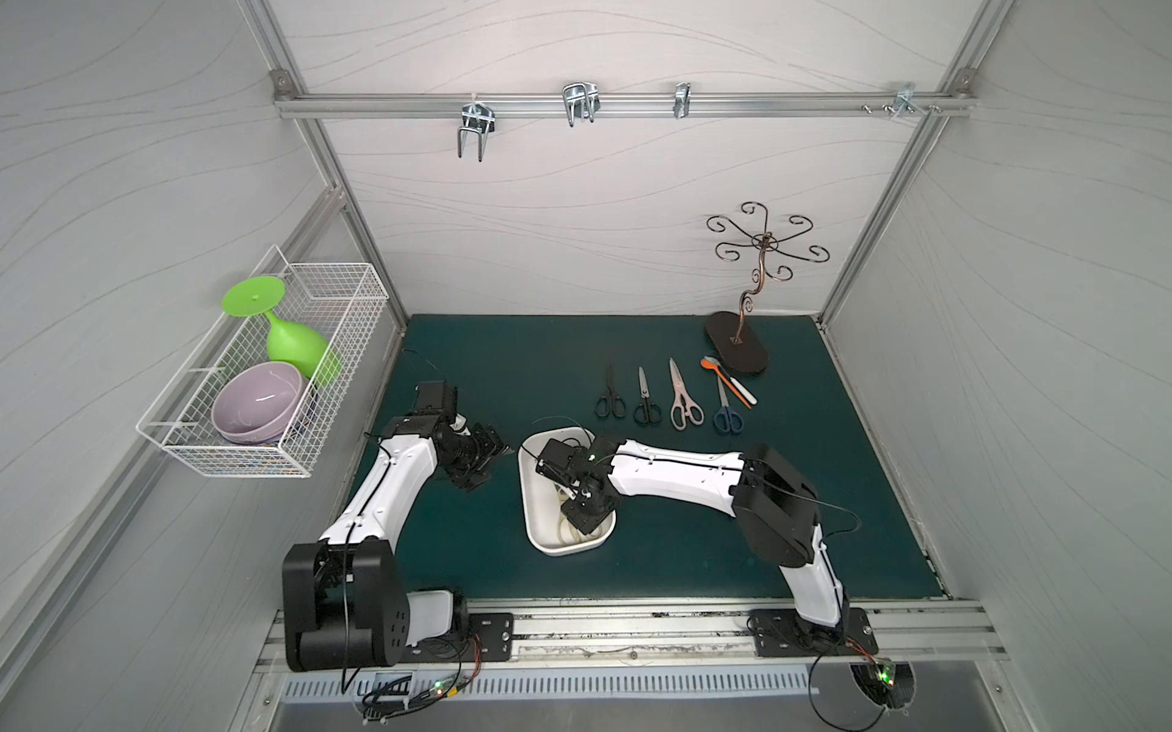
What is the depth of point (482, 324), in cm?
123.9
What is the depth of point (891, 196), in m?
0.966
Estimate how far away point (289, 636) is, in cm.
41.3
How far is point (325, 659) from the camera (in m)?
0.414
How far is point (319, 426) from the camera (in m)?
0.627
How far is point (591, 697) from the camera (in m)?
0.705
